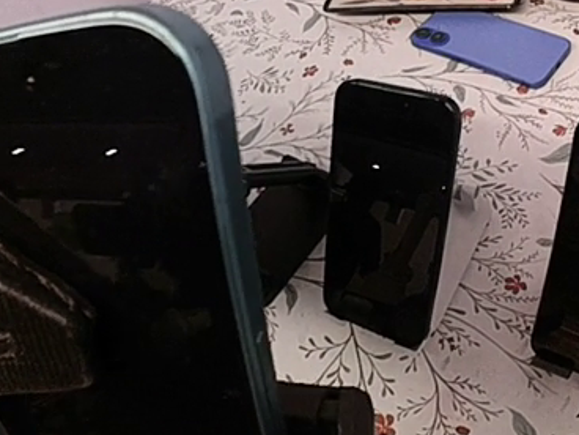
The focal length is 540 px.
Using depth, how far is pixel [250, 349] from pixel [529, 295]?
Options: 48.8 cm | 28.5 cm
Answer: 28.5 cm
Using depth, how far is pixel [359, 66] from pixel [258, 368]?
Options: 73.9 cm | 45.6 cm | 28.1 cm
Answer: 45.6 cm
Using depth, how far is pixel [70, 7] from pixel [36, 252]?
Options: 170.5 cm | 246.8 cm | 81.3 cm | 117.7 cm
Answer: 81.3 cm
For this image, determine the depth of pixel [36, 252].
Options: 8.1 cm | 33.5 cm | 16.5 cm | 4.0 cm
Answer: 8.1 cm
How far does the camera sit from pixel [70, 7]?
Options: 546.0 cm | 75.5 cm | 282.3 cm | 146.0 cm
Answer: 75.5 cm
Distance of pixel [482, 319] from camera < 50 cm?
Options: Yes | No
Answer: Yes
